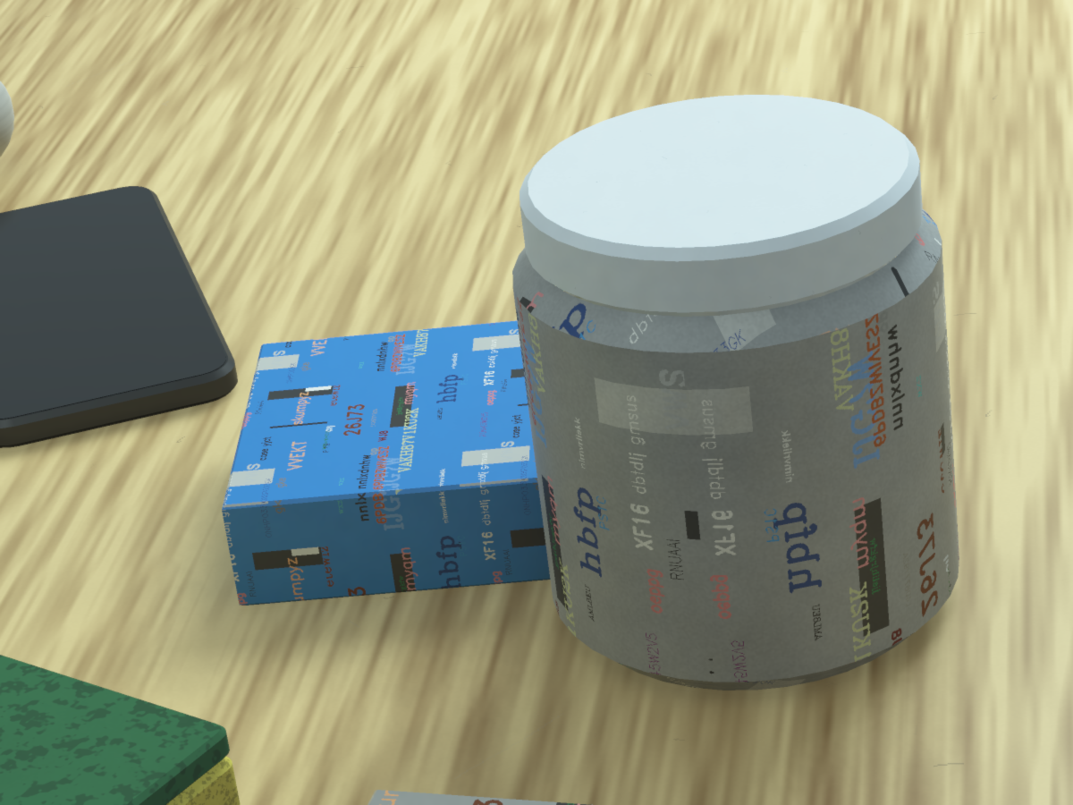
Input: Between the jar at (739, 389) and the box at (385, 467), which is at greater depth?
(1) the box
(2) the jar
Output: 1
Input: Please give distance of point (831, 640) from the jar at (739, 389).
(1) 0.063 meters
(2) 0.130 meters
Output: 1
Input: State how much farther from the camera point (639, 84) is than point (58, 656).
(1) 0.445 meters
(2) 0.101 meters
(3) 0.272 meters
(4) 0.166 meters
Output: 3
Input: checking depth order, point (283, 528) or point (385, 236) nearer the camera?
(1) point (283, 528)
(2) point (385, 236)
Output: 1
Input: What's the depth to point (628, 351)?
(1) 0.581 meters
(2) 2.241 meters
(3) 1.141 meters
Output: 1
Input: Report the depth value at point (902, 383).
(1) 0.376 meters
(2) 0.594 meters
Output: 2
Input: What's the z-distance of point (831, 640) from the camera?
(1) 0.953 meters
(2) 0.608 meters
(3) 2.344 meters
(4) 1.495 meters
Output: 2
Input: Measure the box at (385, 467) to point (58, 656), straight line.
(1) 0.084 meters
(2) 0.176 meters
(3) 0.041 meters
Output: 1
